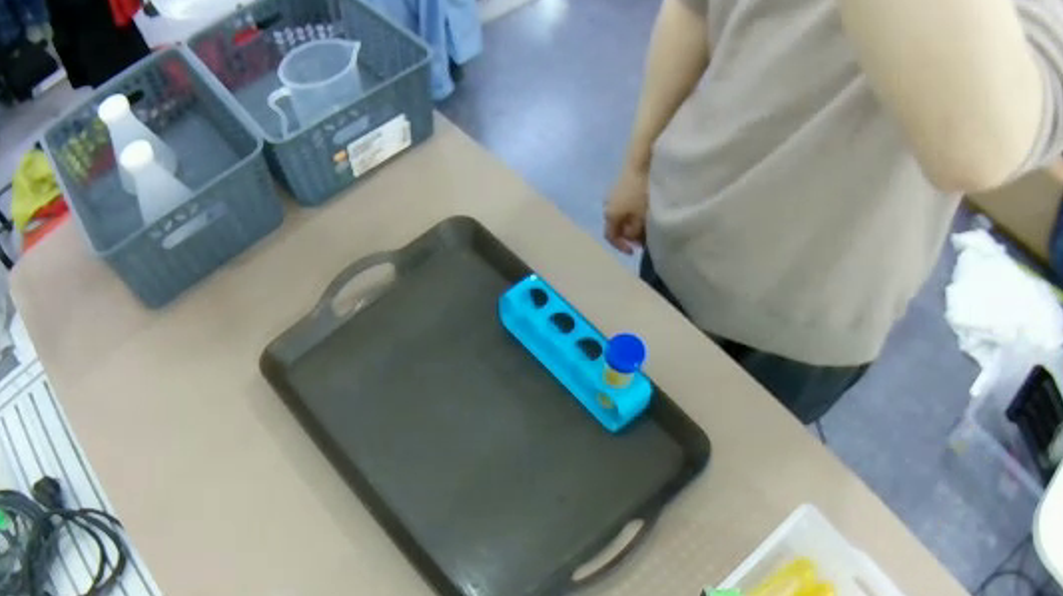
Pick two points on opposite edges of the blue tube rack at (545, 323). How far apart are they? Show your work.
Physical size ≈ 17.5 cm
Edges: (511, 288), (638, 415)
Apparent size = sqrt((638 - 511)^2 + (415 - 288)^2) = 180 px
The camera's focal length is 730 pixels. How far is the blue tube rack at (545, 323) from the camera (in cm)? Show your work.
Distance from the camera = focal length * physical size / apparent size = 730 * 17.5 / 180 = 71.0 cm
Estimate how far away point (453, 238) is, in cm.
79.6
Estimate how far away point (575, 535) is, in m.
0.655
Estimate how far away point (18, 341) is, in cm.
181.7
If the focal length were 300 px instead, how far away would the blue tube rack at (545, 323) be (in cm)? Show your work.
Distance from the camera = focal length * physical size / apparent size = 300 * 17.5 / 180 = 29.2 cm
